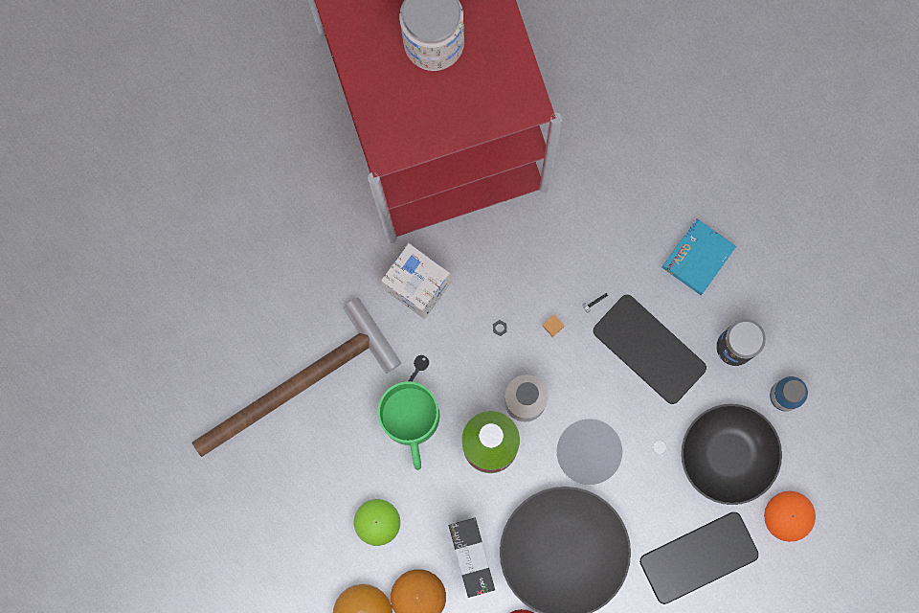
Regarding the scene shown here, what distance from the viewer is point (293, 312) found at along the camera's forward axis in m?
3.200

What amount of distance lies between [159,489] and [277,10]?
2.283 feet

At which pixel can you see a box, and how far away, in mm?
(416, 281), 3082 mm

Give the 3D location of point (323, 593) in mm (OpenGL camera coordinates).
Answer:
(-188, -396, -3159)

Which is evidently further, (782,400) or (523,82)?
(782,400)

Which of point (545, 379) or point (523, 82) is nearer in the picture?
point (523, 82)

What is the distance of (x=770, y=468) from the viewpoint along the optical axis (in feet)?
10.339

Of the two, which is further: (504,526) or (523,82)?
(504,526)

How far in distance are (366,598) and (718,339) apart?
60.2 centimetres

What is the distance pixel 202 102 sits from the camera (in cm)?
323.2

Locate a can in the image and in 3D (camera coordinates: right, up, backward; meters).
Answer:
(741, 342), at (0.376, -0.048, -3.054)

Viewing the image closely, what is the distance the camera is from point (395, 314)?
3198 millimetres

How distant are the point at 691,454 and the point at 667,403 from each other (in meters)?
0.079

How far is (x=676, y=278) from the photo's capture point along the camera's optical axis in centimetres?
319.9

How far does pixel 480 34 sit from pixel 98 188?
2.496 feet

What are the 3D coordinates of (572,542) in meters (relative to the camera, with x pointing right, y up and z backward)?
(0.156, -0.326, -3.158)

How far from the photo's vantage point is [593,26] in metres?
3.238

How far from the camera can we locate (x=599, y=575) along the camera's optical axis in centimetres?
314.7

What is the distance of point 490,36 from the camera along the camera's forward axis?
2.700 m
